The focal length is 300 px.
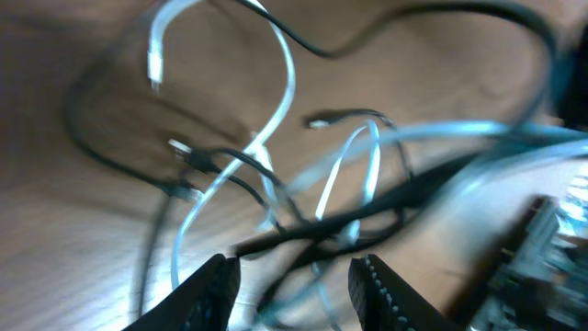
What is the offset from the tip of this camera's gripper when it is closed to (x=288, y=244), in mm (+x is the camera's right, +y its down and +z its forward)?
(-6, 30, 149)

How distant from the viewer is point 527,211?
45.3 cm

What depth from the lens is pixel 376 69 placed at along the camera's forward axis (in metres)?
0.317

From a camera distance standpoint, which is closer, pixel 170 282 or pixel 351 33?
pixel 170 282

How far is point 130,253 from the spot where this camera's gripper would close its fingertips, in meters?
0.140

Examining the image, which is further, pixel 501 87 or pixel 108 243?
pixel 501 87

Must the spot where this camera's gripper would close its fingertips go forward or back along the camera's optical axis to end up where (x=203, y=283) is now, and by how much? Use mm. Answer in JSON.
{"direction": "back", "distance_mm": 22}

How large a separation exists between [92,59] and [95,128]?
0.144ft

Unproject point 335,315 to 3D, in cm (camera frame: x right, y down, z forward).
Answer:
(3.5, 13.2, 26.1)

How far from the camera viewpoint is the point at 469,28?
423mm

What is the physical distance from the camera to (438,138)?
0.361 metres

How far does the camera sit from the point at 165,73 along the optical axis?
0.207m

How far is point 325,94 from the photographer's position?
0.278 meters

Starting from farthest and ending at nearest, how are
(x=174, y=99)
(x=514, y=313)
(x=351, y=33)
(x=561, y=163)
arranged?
1. (x=561, y=163)
2. (x=514, y=313)
3. (x=351, y=33)
4. (x=174, y=99)

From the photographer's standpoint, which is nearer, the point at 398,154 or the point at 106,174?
the point at 106,174

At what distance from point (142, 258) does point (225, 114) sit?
0.114 meters

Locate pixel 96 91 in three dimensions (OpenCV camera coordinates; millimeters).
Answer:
(-125, -47, 185)

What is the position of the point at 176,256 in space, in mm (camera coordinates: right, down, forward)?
(-80, 61, 201)

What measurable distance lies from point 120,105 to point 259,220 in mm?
125

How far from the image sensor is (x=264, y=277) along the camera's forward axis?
0.757 feet

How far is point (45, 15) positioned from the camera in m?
0.176

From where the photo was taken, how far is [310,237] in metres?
0.255

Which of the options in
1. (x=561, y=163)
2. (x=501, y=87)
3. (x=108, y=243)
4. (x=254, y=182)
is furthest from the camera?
(x=561, y=163)

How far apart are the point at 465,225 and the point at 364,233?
0.170 m

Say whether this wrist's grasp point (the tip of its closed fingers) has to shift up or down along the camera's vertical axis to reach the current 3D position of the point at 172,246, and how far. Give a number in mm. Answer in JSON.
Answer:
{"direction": "down", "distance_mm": 21}

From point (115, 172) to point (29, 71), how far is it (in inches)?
2.84

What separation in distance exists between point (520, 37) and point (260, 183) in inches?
21.50
